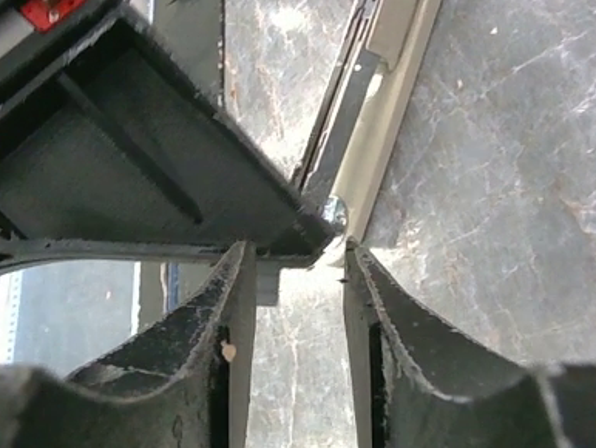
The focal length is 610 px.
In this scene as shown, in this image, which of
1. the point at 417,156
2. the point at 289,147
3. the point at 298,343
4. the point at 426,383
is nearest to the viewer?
the point at 426,383

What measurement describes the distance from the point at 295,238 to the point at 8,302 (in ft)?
2.475

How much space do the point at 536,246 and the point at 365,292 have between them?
137mm

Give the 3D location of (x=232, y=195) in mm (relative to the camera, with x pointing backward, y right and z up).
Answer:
(-150, -16, 7)

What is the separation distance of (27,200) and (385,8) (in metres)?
0.190

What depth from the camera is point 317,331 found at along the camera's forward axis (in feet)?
1.038

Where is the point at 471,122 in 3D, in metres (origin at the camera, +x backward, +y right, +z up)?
(-0.256, 0.075, 0.044)

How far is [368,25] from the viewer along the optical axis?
0.894 feet

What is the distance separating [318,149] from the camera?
11.44 inches

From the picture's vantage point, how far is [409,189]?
28.0 centimetres

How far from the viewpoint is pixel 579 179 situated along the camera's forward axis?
8.46 inches

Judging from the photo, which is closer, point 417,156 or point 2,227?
point 2,227

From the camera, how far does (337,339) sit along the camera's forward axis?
0.997 ft

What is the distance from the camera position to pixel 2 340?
0.787 metres

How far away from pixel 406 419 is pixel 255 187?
0.094m

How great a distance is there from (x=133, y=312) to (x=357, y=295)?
402 millimetres

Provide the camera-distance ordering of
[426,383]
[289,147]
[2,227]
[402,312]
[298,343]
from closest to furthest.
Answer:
[426,383] < [402,312] < [2,227] < [298,343] < [289,147]

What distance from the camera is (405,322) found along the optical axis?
9.8cm

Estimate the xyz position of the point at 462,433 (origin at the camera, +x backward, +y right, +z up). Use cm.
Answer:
(-4.7, 1.3, -1.6)

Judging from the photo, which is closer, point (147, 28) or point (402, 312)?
point (402, 312)

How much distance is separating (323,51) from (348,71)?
0.241 feet

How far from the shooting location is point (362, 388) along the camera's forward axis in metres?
0.108
